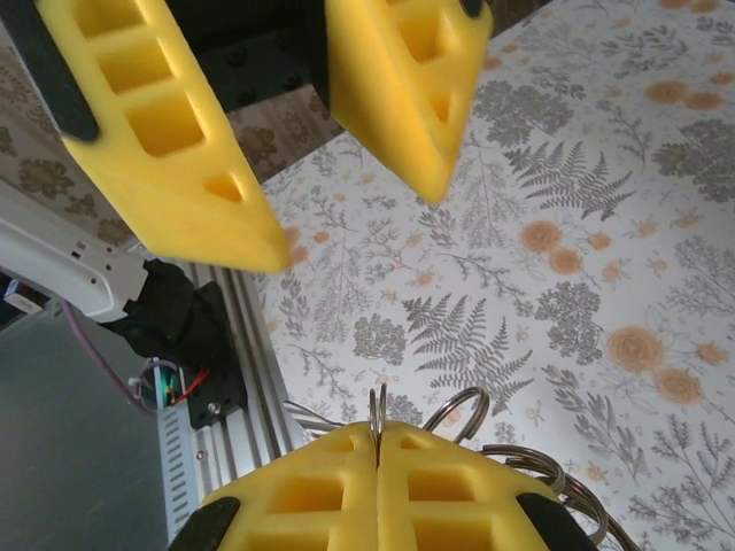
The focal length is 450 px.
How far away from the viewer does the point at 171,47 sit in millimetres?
80

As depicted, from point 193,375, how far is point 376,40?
51.8 cm

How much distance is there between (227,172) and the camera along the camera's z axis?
0.258ft

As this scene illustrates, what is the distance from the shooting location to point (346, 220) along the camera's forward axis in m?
0.60

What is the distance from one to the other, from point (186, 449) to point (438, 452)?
1.651 ft

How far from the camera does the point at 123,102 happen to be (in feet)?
0.25

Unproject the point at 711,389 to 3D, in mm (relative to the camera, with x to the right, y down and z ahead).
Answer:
(266, 90, 346)

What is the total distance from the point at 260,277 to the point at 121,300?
0.671 feet

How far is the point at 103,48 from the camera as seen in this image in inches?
3.03

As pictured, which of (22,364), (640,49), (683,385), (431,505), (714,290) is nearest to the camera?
(431,505)

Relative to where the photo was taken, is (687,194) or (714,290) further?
(687,194)

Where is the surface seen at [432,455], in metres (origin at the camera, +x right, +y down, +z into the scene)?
(0.010, 0.030, 0.075)

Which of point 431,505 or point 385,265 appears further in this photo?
point 385,265

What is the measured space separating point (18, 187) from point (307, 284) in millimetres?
458

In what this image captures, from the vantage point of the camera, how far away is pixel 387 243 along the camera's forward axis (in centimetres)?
55.0

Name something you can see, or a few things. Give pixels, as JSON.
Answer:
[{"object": "small wire ring", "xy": [378, 404]}]

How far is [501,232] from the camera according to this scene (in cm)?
49.7

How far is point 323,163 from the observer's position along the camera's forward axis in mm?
684
